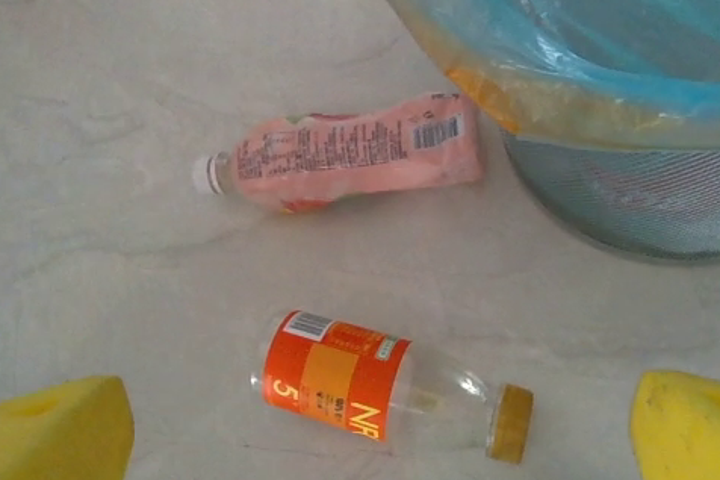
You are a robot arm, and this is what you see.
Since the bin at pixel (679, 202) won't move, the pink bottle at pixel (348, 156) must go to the right in the image to meet it.
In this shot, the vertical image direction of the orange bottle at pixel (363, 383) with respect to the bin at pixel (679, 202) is down.
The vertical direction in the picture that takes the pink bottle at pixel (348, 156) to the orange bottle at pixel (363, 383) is down.
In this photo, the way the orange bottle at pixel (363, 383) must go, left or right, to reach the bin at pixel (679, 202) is right.
